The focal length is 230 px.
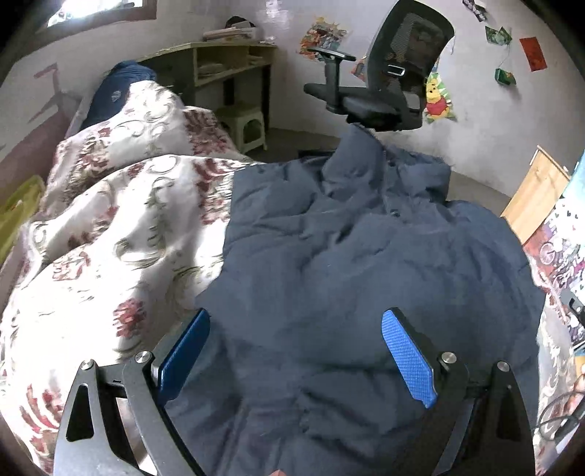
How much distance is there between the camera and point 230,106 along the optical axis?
47.64 inches

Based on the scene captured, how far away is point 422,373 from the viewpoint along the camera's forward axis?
0.06 metres

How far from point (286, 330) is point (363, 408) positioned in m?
0.09

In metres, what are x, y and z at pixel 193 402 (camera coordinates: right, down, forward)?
(-0.081, 0.128, 0.136)

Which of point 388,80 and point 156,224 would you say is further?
point 388,80

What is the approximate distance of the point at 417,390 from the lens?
6.2 cm

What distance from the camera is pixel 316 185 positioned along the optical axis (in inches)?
12.16

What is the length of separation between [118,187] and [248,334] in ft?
1.06

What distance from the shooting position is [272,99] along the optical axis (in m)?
1.44

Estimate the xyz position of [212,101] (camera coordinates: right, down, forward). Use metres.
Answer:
(-0.559, -1.002, 1.241)

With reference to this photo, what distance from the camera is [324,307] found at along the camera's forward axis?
18.0 cm

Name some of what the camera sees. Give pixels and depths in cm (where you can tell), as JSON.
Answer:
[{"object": "big dark blue padded jacket", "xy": [366, 256], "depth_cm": 20.3}, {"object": "black office chair", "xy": [388, 92], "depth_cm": 61.8}, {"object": "wooden desk", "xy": [219, 62], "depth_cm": 61.9}, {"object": "green stool", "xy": [245, 125], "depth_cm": 116.9}, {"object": "floral quilt", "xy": [110, 238], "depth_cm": 19.8}, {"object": "wooden board", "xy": [538, 194]}]

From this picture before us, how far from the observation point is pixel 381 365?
0.14m

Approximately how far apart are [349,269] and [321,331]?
6.2 cm

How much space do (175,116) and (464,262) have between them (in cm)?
51.1

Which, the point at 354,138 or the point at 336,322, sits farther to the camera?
the point at 354,138

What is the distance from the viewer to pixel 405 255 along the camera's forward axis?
0.637ft
